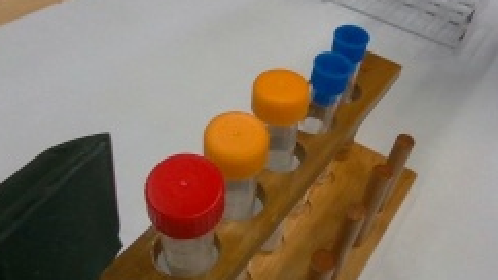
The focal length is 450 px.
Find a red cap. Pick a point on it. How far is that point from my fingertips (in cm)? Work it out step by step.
Where the fingertips would meet: at (315, 168), depth ≈ 11.4 cm
Red cap: at (186, 180), depth ≈ 12.0 cm
Ahead = object depth − fingertip depth = 12.0 − 11.4 = 0.6 cm
Right of the fingertips ≈ -3.4 cm
Down from the fingertips ≈ 0.4 cm
Total distance = √(ahead² + right² + down²) = √(0.6² + (-3.4)² + 0.4²) = 3.5 cm
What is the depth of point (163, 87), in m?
0.354
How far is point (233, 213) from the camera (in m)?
0.164
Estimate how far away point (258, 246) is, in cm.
16.6
